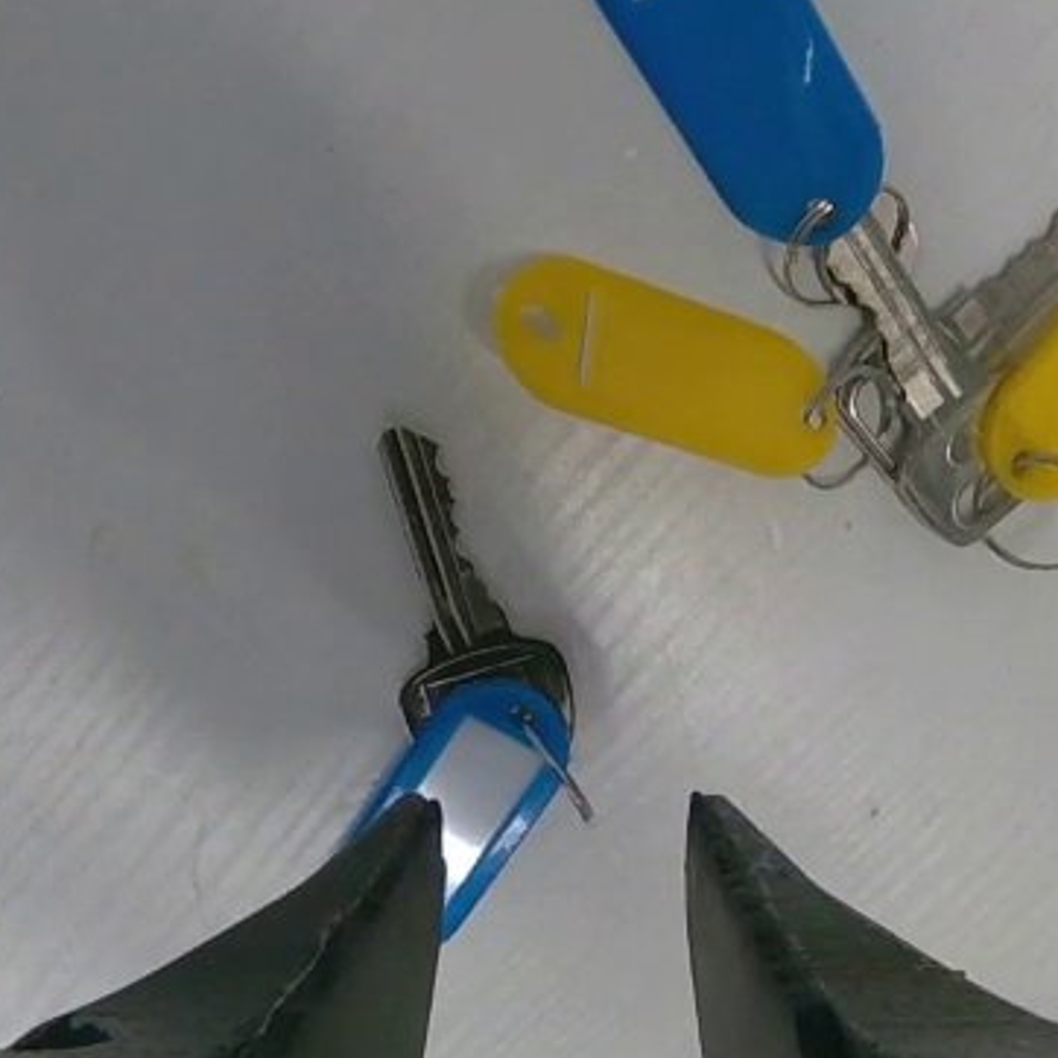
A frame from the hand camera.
> Find the distance between the yellow-tagged key near (629, 358) and the blue-tagged key near (486, 708).
around 2.0 in
> Give the true size of the yellow-tagged key near (629, 358) along its longest axis.
around 1.9 in
> Is the blue tag near (732, 51) farther from the camera than the blue-tagged key near (486, 708), or is it the other way around?
the blue-tagged key
